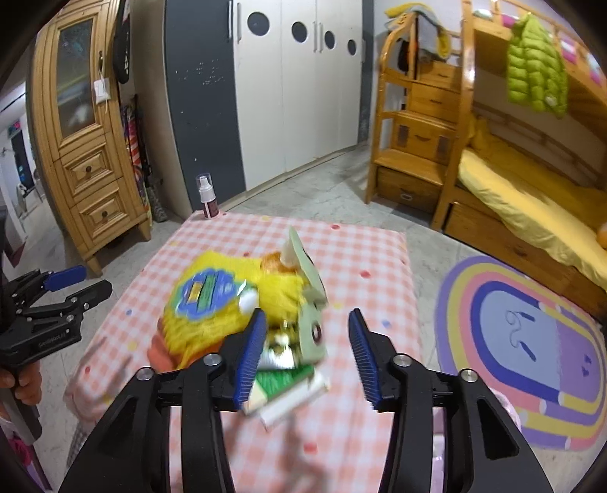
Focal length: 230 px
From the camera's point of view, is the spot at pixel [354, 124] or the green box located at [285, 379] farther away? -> The spot at pixel [354, 124] is farther.
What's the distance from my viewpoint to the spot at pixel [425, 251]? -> 1.034 meters.
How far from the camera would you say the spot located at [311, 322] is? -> It's about 0.209 meters away.
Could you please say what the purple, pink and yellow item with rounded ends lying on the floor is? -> It is a colourful rug.
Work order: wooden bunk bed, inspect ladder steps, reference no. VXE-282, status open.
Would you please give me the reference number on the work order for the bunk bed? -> VXE-282
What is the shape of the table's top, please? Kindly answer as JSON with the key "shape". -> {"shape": "rectangular"}
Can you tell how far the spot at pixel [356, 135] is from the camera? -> About 2.180 meters.
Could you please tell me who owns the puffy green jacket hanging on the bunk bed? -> Can't tell from the photo.
